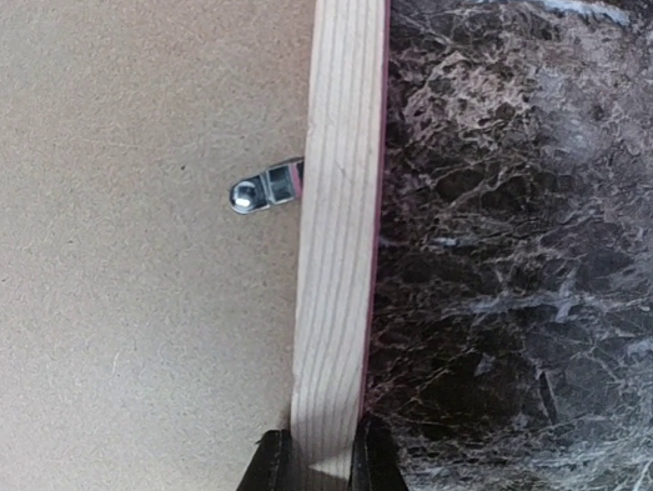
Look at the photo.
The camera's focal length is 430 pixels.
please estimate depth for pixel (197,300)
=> Pixel (197,300) is at a depth of 10.1 centimeters.
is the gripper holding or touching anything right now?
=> Its black jaws are on either side of a pale wooden strip and appear to be gripping it.
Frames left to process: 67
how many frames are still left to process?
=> 67 frames
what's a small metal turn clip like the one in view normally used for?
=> It swivels to hold a backing board in place in a frame.
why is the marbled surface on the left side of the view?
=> It's on the right, not the left.
